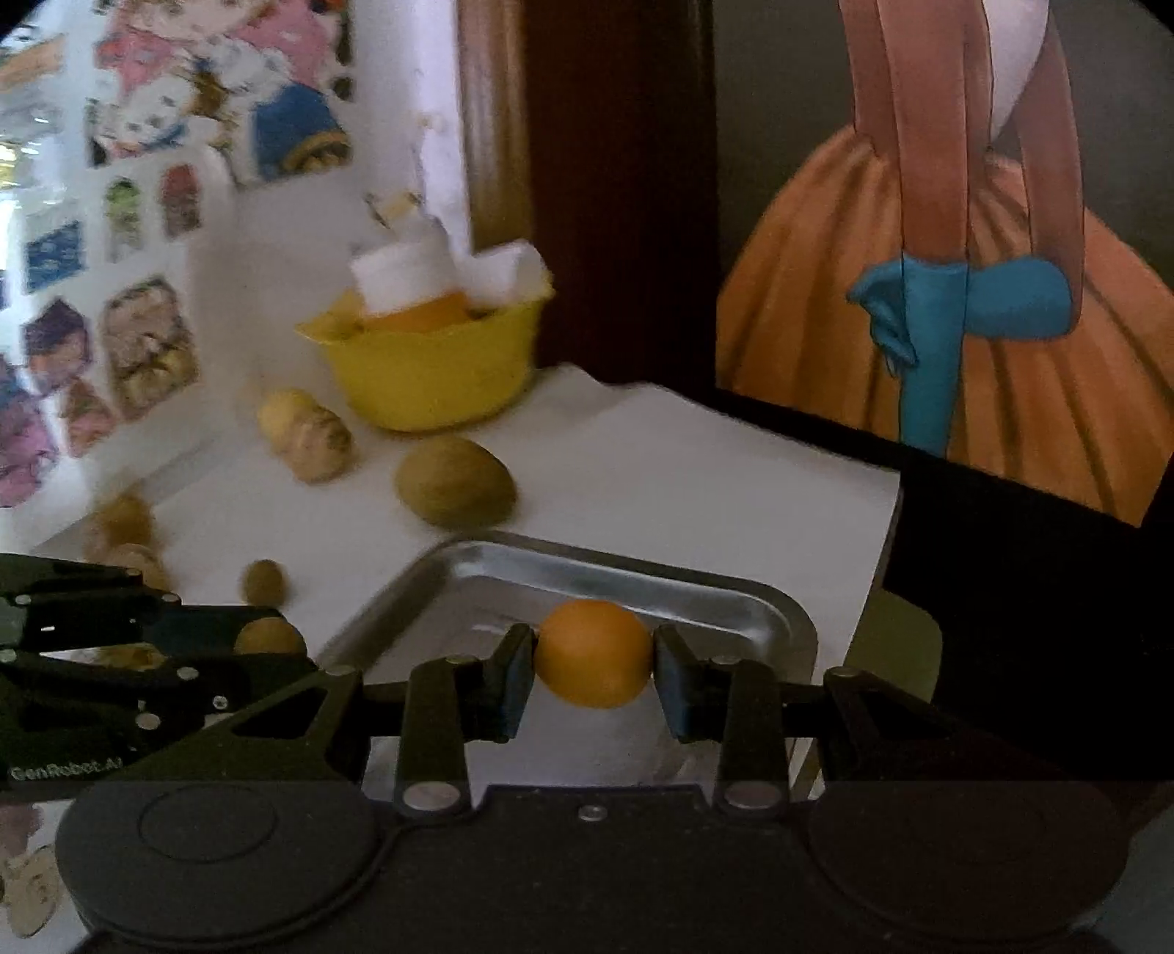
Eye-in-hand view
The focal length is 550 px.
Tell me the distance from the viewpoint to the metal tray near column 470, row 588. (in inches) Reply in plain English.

Relative to the camera, the metal tray near column 470, row 588 sits at a depth of 11.1 in.

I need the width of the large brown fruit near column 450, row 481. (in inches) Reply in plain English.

The real width of the large brown fruit near column 450, row 481 is roughly 2.8 in.

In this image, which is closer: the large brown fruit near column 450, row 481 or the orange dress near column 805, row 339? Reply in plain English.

Of the orange dress near column 805, row 339 and the large brown fruit near column 450, row 481, the one nearer the lens is the large brown fruit.

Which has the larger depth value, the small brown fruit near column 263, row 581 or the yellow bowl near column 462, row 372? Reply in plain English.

Looking at the small brown fruit near column 263, row 581 and the yellow bowl near column 462, row 372, the one further back is the yellow bowl.

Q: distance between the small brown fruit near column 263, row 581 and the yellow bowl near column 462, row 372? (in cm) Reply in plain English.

The direct distance between the small brown fruit near column 263, row 581 and the yellow bowl near column 462, row 372 works out to 20.4 cm.

